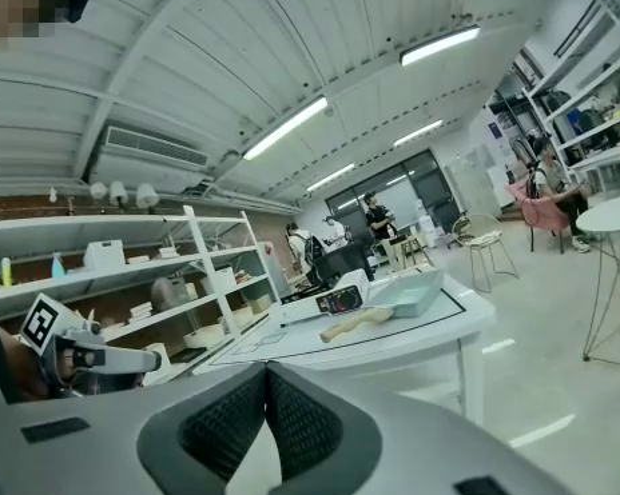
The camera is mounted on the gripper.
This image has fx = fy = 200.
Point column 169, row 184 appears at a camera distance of 2.17 m.
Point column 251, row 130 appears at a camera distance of 2.53 m.
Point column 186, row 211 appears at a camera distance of 1.83 m.
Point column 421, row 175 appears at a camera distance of 5.06 m.
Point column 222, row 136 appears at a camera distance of 2.36 m.
